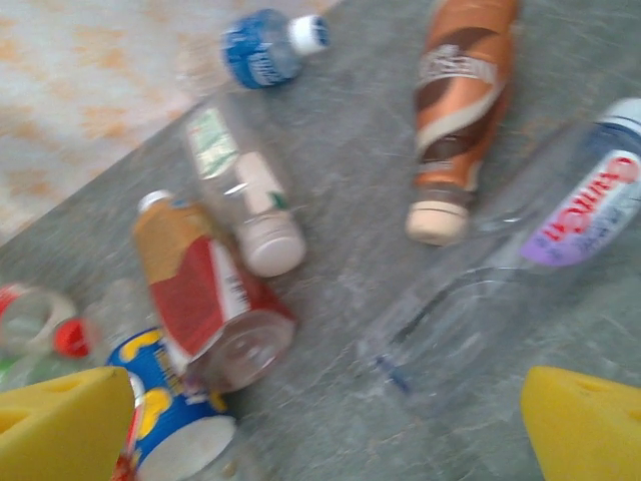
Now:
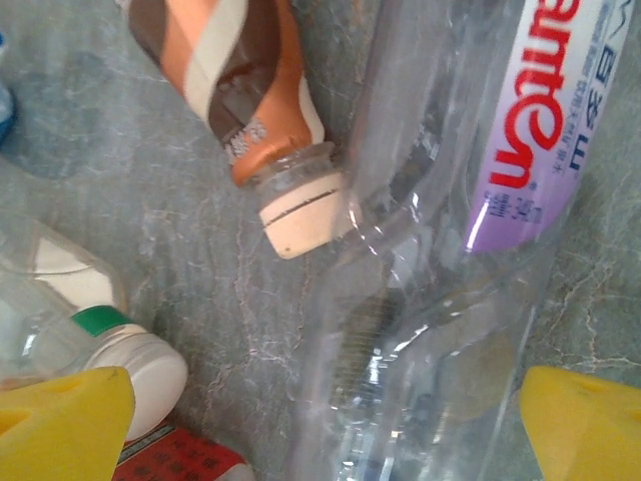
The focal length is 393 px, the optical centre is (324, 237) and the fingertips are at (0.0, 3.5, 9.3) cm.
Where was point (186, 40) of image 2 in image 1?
[443, 111]
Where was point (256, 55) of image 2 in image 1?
[469, 136]
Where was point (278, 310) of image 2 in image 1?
[375, 264]
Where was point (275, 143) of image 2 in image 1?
[448, 177]
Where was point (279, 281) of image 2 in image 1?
[387, 250]
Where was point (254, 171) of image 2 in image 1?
[429, 183]
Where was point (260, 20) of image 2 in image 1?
[481, 124]
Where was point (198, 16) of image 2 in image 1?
[456, 105]
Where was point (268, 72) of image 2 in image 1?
[466, 147]
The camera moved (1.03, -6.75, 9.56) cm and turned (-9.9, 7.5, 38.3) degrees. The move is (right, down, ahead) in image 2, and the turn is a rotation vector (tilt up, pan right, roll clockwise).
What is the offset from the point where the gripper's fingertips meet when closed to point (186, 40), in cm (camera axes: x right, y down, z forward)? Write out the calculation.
Match in image 1: (443, 111)
Lens distortion: small
Without the rotation = (443, 111) rotated by (9.9, -7.5, -38.3) degrees = (268, 4)
Disparity in x = 268 − 186 = 82 px
Pixels from centre = 268 − 324 = -56 px
Depth = (focal length × move right − pixels from centre × move ahead) / disparity = (393 × 1.03 − (-56) × 9.56) / 82 = (404.79 − (-535.36)) / 82 = 940.15 / 82 = 11.5 cm
Right of the camera = (x − centre x) × depth / focal length = (186 − 324) × 11.5 / 393 = -4.0 cm
Down from the camera = (y − centre y) × depth / focal length = (40 − 237) × 11.5 / 393 = -5.8 cm
From the fingertips = (right, down, depth) − fingertips = (-4.0, -5.8, 11.5) − (0.0, 3.5, 9.3) = (-4.0, -9.3, 2.2) cm
If I closed now, would that point be between the fingertips? no
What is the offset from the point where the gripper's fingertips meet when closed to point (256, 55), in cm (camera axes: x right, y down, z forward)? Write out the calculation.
Match in image 1: (469, 136)
Lens distortion: small
Without the rotation = (469, 136) rotated by (9.9, -7.5, -38.3) degrees = (306, 11)
Disparity in x = 306 − 256 = 50 px
Pixels from centre = 306 − 324 = -18 px
Depth = (focal length × move right − pixels from centre × move ahead) / disparity = (393 × 1.03 − (-18) × 9.56) / 50 = (404.79 − (-172.08)) / 50 = 576.87 / 50 = 11.5 cm
Right of the camera = (x − centre x) × depth / focal length = (256 − 324) × 11.5 / 393 = -2.0 cm
Down from the camera = (y − centre y) × depth / focal length = (55 − 237) × 11.5 / 393 = -5.3 cm
From the fingertips = (right, down, depth) − fingertips = (-2.0, -5.3, 11.5) − (0.0, 3.5, 9.3) = (-2.0, -8.8, 2.2) cm
If I closed now, would that point be between the fingertips? no
